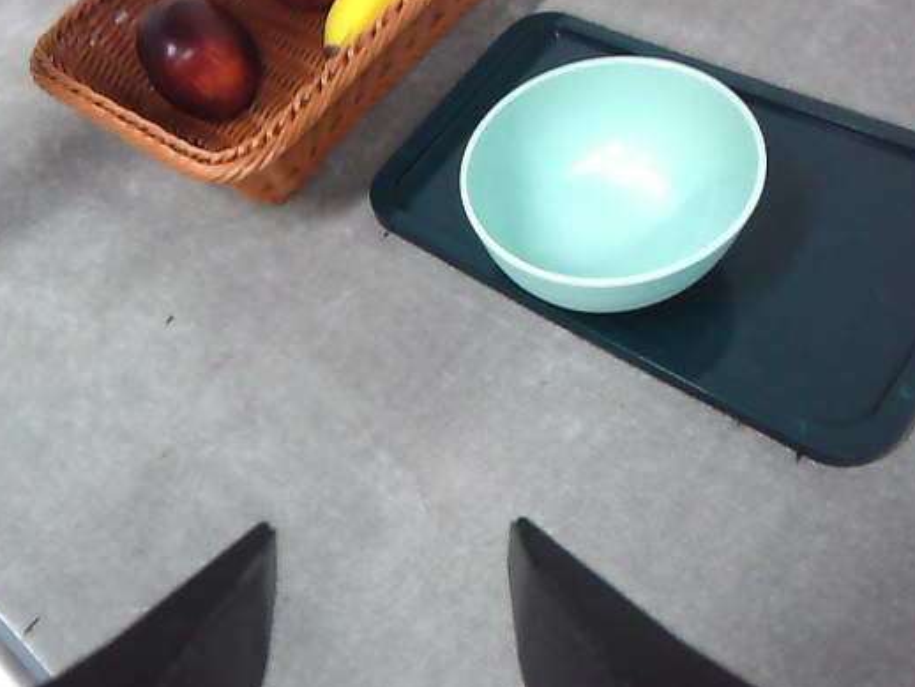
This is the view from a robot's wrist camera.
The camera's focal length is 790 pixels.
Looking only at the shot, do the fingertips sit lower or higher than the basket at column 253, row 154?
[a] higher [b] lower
b

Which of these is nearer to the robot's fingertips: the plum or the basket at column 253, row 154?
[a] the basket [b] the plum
a

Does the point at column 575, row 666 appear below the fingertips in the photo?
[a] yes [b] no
a

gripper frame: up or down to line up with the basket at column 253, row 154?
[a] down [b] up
b

